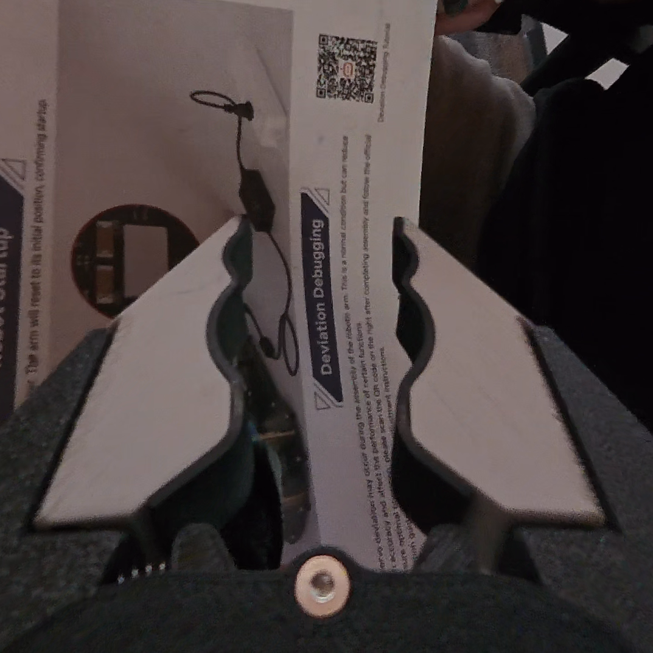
The spot at pixel (649,333) is at a depth of twenty-seven centimetres.
The camera's distance to the spot at pixel (487,259) is greater than its distance to the paper sheet located at (137,76) by twenty-one centimetres.
As far as I can tell, the spot at pixel (54,28) is thirteen centimetres from the camera.
